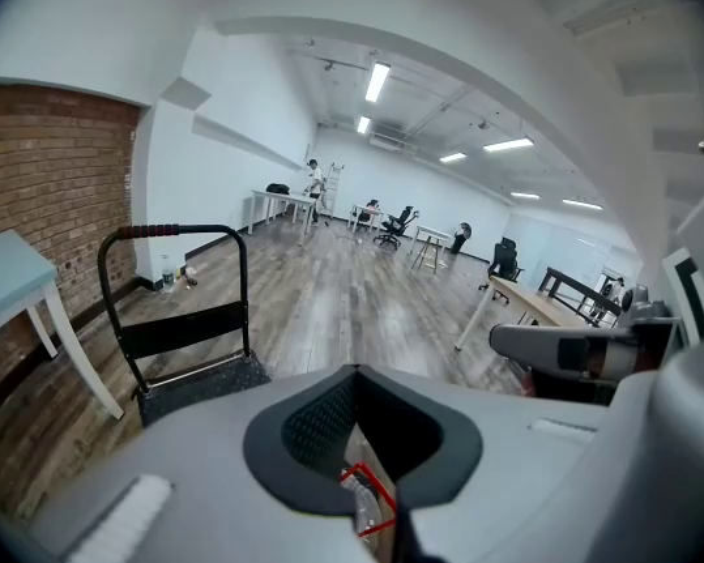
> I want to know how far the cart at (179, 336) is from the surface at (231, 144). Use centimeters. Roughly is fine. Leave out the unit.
240
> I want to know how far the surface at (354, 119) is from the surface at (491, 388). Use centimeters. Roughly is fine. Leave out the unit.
657
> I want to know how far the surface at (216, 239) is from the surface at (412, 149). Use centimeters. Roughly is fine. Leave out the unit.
590
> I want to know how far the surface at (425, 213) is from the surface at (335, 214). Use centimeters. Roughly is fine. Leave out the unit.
292
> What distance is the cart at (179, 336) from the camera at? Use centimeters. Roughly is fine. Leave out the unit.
56
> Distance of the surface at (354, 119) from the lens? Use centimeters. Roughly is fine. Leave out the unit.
463
